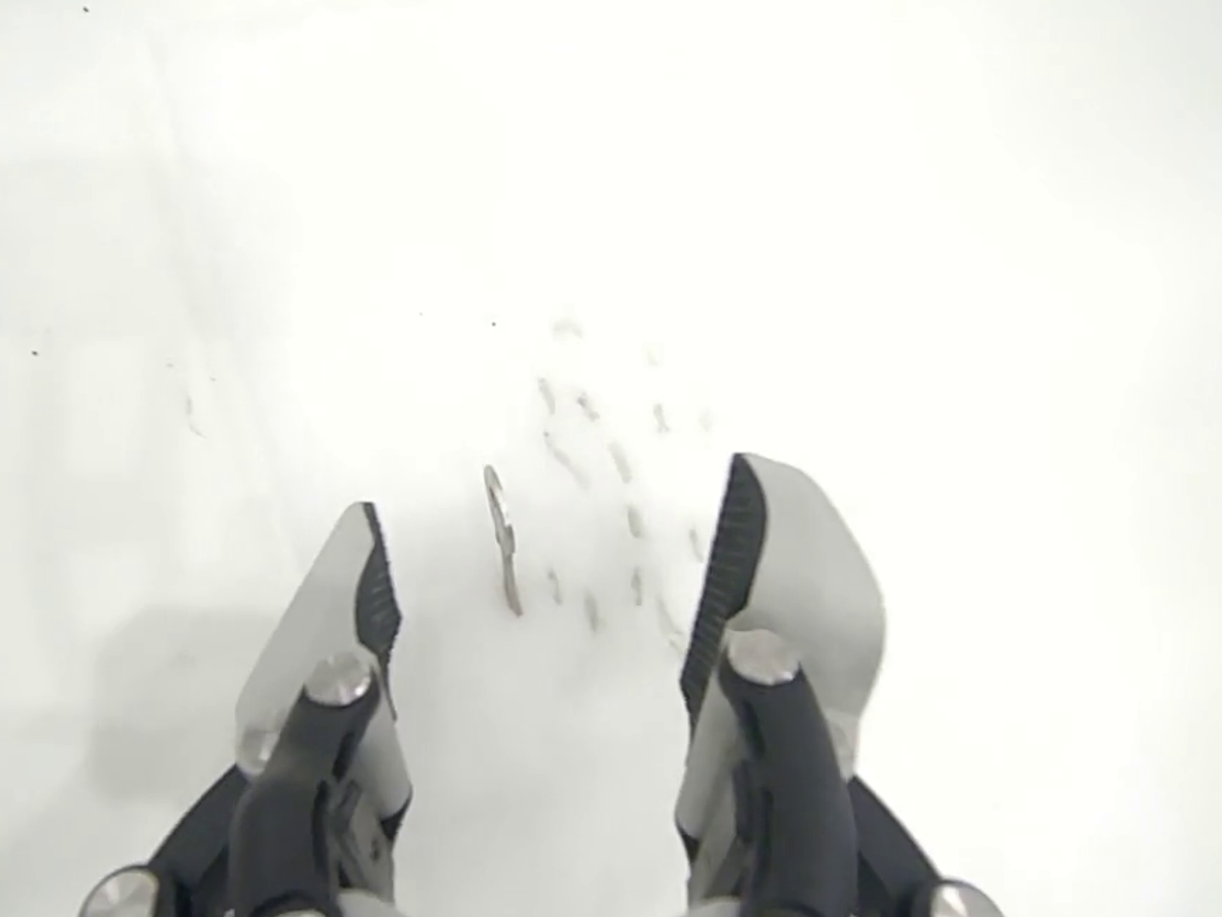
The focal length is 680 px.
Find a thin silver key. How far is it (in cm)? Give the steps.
Pixel: (502, 539)
Edge pixels: (492, 468), (518, 615)
Apparent size = √((518 - 492)² + (615 - 468)²) = 149 px
Physical size ≈ 3.3 cm
Distance = focal length × physical size / apparent size = 680 × 3.3 / 149 = 15.1 cm
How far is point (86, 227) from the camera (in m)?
0.148
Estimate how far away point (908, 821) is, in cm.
15.5
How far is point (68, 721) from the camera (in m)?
0.131
